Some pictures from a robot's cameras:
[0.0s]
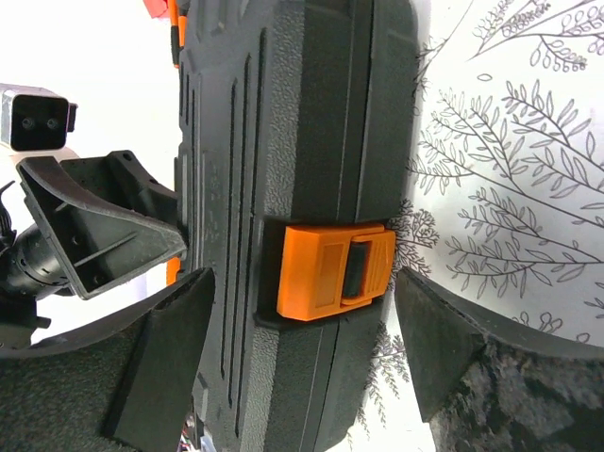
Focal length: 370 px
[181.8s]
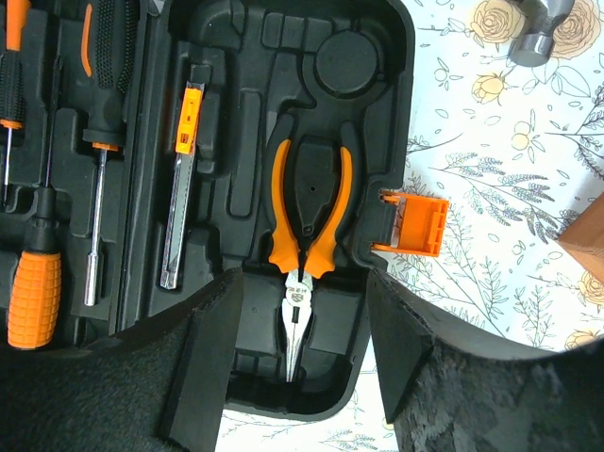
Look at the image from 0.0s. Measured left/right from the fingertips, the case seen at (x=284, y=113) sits 0.007 m to the left.
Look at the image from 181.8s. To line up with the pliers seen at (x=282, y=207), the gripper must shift left.
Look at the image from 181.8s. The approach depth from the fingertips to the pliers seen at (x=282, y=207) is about 0.067 m.
